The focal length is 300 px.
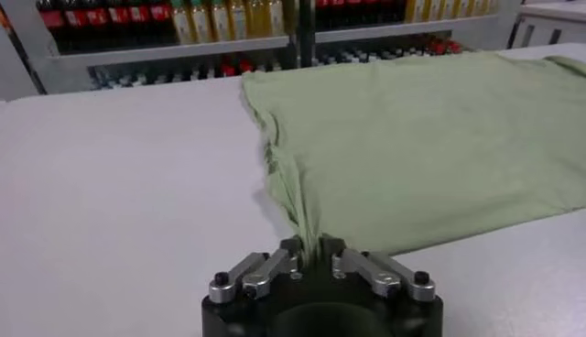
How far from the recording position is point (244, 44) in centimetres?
117.7

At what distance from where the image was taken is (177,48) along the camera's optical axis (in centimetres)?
113.4

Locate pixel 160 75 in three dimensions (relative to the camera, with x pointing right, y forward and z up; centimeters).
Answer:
(-54.8, 121.2, 38.9)

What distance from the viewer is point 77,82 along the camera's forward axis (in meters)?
1.167

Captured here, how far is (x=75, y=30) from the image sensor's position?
1.055m

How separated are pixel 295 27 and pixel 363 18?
319 millimetres

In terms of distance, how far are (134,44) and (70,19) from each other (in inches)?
7.79

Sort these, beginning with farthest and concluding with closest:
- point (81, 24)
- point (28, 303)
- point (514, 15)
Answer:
point (514, 15) > point (81, 24) > point (28, 303)

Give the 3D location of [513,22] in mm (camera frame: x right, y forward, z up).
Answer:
(966, 1321, 661)

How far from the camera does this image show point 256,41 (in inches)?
46.52

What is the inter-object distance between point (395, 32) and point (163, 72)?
98.0 centimetres

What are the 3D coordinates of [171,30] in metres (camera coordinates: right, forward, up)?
(-0.470, 1.129, 0.532)

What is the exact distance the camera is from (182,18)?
3.662 feet

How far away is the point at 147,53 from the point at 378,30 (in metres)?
0.924

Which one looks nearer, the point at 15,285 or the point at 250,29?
the point at 15,285

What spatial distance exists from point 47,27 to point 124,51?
0.815ft

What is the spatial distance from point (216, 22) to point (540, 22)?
50.15 inches

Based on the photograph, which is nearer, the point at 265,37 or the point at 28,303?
the point at 28,303

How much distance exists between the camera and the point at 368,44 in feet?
4.373

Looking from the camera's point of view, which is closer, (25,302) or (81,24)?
(25,302)

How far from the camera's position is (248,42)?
1.176 metres

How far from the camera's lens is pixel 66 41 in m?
1.072

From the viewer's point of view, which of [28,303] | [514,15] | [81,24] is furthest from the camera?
[514,15]
